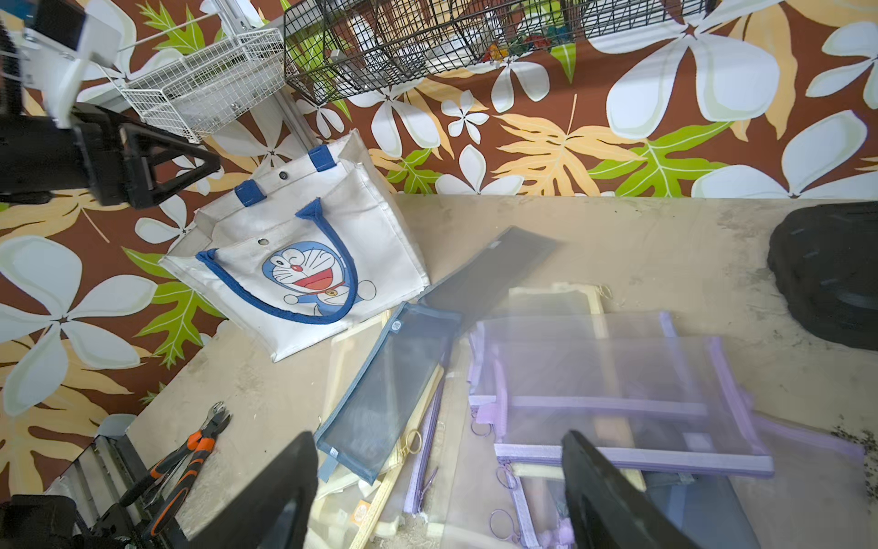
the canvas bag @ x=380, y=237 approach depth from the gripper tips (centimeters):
38
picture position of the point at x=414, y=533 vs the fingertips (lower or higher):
lower
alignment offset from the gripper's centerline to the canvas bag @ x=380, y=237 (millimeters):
left 91, down 78
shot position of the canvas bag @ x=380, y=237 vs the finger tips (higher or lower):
higher
